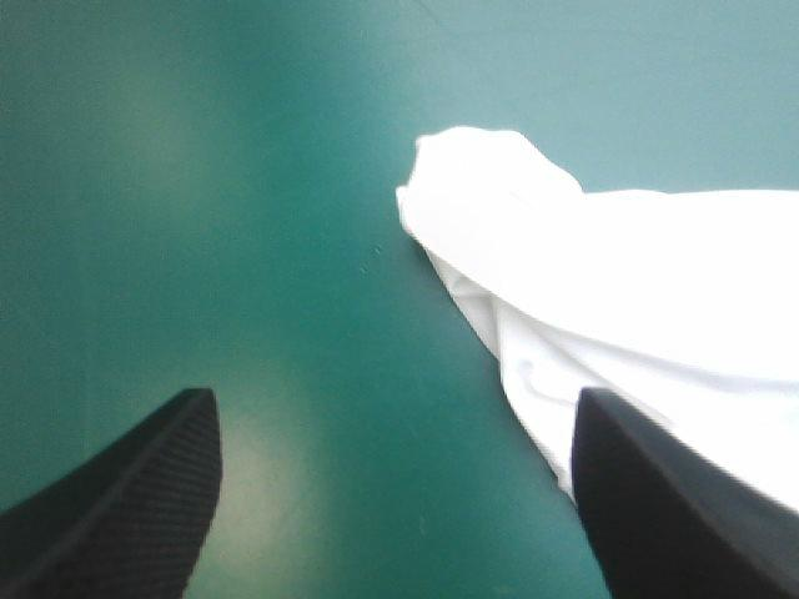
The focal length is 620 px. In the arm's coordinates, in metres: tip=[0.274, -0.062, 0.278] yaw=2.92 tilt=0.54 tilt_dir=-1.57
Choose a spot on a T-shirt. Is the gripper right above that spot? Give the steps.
T-shirt: at (626, 301)
Going straight down, the gripper lands at: (451, 389)
Gap right in the image: about 0.089 m
Gap up in the image: about 0.042 m
Image right, in the arm's axes = (cos(yaw), sin(yaw)) = (cos(2.92), sin(2.92)) = (-0.976, 0.220)
Image up, in the arm's axes = (-sin(yaw), cos(yaw)) = (-0.220, -0.976)
Move = gap right * image right + gap up * image up = 0.089 * (-0.976, 0.220) + 0.042 * (-0.220, -0.976) = (-0.096, -0.021) m
Goal = tip + move = (0.274, -0.062) + (-0.096, -0.021) = (0.178, -0.083) m
Distance to move = sqrt((-0.096)^2 + (-0.021)^2) = 0.098 m
Lined up (within 0.02 m)? 0.098 >= 0.02, so no
